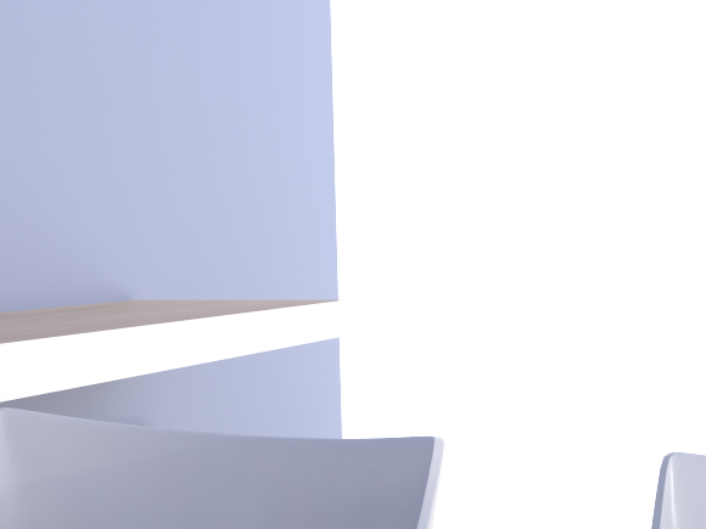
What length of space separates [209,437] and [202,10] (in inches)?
60.6

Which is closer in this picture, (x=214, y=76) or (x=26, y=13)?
(x=26, y=13)

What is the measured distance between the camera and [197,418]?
2.25 metres

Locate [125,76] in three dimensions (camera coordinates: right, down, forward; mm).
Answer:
(-436, -363, 2054)

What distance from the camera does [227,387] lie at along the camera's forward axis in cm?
236

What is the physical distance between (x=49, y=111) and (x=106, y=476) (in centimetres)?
105

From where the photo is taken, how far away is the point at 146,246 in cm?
210

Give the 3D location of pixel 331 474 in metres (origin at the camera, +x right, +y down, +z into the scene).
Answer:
(-0.02, 0.17, 0.86)

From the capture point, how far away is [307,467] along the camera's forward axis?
88 centimetres

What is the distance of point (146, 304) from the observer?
1.87 meters

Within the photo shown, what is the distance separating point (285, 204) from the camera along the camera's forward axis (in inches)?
103

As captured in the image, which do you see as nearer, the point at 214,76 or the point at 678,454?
the point at 678,454

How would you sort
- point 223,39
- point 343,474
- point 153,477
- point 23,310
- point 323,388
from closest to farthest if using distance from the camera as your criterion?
point 343,474 < point 153,477 < point 23,310 < point 223,39 < point 323,388

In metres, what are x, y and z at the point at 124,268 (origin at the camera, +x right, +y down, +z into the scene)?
(-0.44, 0.01, 2.04)

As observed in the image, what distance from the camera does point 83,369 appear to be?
123cm

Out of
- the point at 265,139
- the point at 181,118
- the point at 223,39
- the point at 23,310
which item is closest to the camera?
the point at 23,310

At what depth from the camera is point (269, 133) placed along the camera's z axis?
8.35 ft

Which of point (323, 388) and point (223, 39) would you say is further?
point (323, 388)

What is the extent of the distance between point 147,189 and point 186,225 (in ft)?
0.50

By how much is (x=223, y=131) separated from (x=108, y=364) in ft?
3.83

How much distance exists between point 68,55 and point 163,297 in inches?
20.5

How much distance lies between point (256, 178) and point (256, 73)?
9.5 inches

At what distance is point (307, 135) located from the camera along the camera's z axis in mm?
2716
